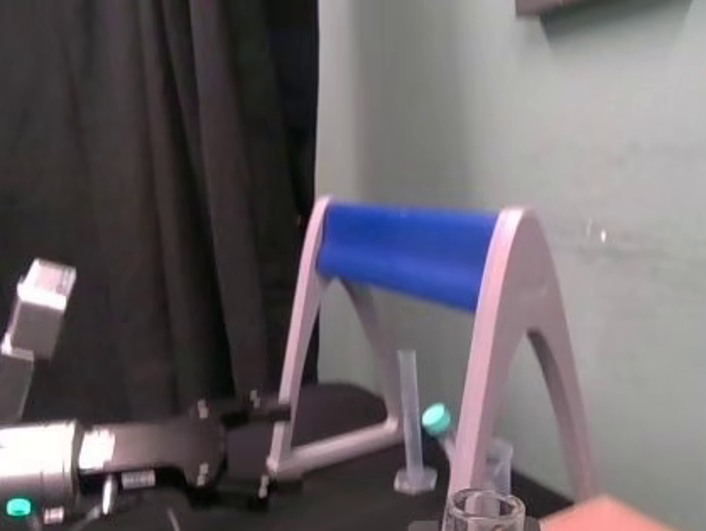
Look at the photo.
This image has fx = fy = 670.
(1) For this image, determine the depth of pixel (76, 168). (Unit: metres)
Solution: 1.23 m
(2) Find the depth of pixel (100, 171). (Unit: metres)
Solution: 1.23 m
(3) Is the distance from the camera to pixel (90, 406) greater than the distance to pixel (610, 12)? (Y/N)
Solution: Y
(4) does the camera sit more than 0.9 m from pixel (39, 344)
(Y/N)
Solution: N
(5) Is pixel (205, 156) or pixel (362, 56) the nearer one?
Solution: Pixel (205, 156)
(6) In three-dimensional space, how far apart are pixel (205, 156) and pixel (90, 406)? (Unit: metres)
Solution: 0.57 m
